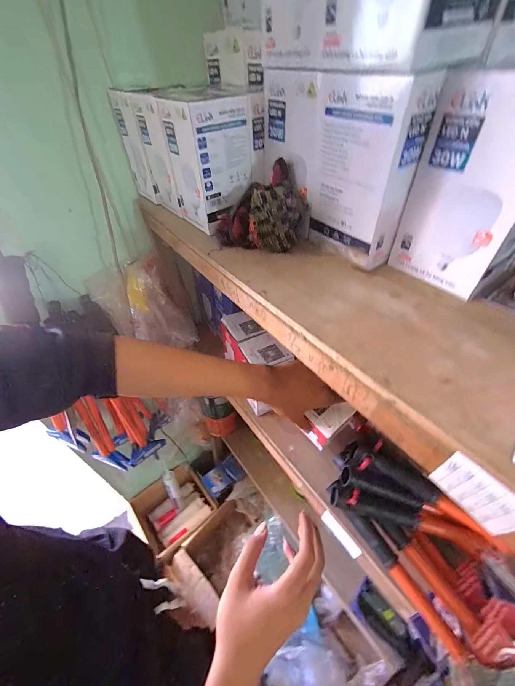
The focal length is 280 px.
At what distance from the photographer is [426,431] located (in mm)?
201

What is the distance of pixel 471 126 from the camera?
0.242m

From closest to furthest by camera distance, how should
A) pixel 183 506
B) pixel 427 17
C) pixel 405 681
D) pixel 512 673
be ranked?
pixel 427 17, pixel 512 673, pixel 405 681, pixel 183 506

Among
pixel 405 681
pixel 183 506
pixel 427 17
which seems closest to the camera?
pixel 427 17

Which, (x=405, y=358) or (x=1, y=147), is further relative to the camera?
(x=1, y=147)

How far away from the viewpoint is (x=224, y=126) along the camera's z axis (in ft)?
1.145

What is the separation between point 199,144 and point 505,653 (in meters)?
0.693

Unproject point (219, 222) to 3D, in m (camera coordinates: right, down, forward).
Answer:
(-0.055, -0.176, 0.412)

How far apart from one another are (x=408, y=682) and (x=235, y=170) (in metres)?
0.965

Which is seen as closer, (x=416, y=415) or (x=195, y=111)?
(x=416, y=415)

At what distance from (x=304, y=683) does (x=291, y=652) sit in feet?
0.258

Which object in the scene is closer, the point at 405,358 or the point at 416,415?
the point at 416,415

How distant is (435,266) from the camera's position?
1.042 ft

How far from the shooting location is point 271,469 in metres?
0.860

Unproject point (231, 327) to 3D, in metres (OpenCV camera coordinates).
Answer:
(-0.054, -0.031, 0.579)

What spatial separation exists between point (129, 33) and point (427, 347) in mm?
759

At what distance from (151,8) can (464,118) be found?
536mm

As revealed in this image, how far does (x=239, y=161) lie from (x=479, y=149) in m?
0.271

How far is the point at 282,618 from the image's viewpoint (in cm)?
26.9

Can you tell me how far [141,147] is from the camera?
459mm

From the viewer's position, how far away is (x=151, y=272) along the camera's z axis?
63.6 cm

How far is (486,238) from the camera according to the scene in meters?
0.270

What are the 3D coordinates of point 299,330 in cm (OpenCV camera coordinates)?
(4.1, -1.2, 28.0)
